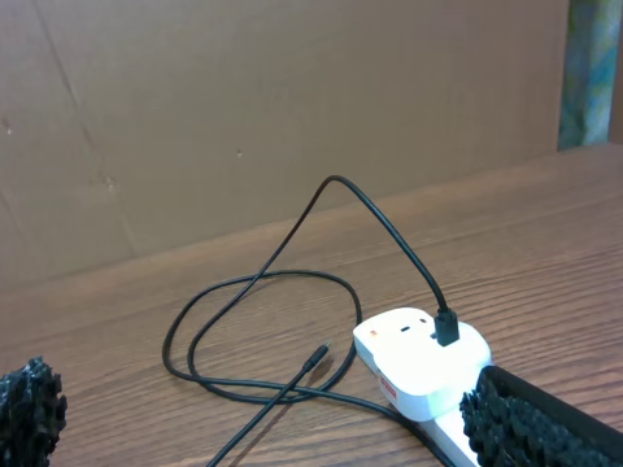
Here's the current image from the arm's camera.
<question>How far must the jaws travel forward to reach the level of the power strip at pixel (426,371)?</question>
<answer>Roughly 125 mm.</answer>
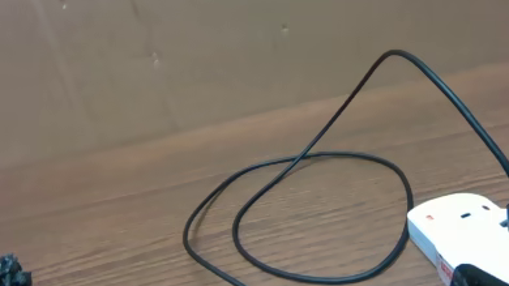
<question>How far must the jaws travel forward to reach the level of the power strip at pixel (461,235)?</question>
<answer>Roughly 139 mm.</answer>
